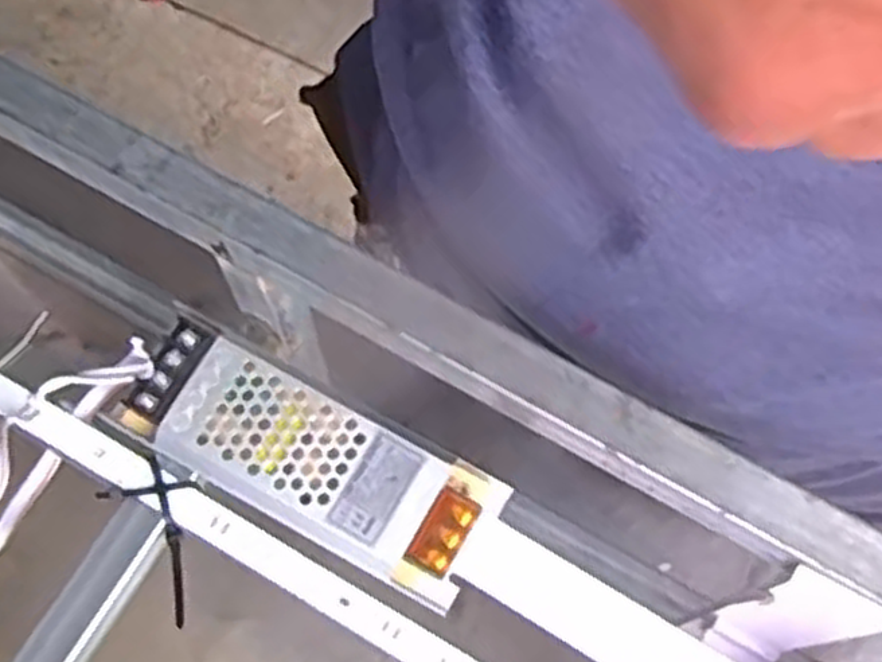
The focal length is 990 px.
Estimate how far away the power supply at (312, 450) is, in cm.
37.4
